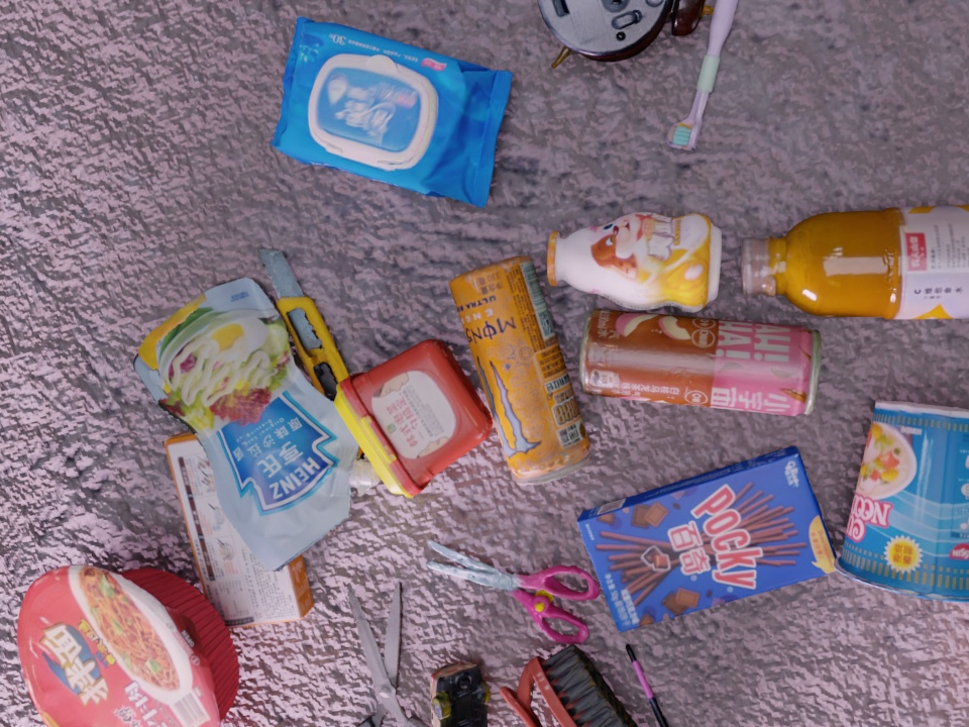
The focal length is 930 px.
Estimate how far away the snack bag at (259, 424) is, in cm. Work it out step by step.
Opposite edges: (181, 307), (324, 535)
Physical span across the view ≈ 18.9 cm
Span in pixels = √((324 − 181)² + (535 − 307)²) = 269 px
Distance = focal length × physical span ÷ span in pixels = 930 × 18.9 ÷ 269 = 65.3 cm
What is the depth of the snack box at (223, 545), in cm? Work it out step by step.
Opposite edges: (193, 434), (244, 626)
Physical span across the view ≈ 14.9 cm
Span in pixels = √((244 − 193)² + (626 − 434)²) = 199 px
Distance = focal length × physical span ÷ span in pixels = 930 × 14.9 ÷ 199 = 69.6 cm
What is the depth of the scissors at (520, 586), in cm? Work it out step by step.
Opposite edges: (426, 563), (599, 595)
Physical span across the view ≈ 12.5 cm
Span in pixels = √((599 − 426)² + (595 − 563)²) = 176 px
Distance = focal length × physical span ÷ span in pixels = 930 × 12.5 ÷ 176 = 66.1 cm
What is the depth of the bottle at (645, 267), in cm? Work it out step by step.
Opposite edges: (546, 258), (720, 263)
Physical span across the view ≈ 11.1 cm
Span in pixels = √((720 − 546)² + (263 − 258)²) = 174 px
Distance = focal length × physical span ÷ span in pixels = 930 × 11.1 ÷ 174 = 59.3 cm
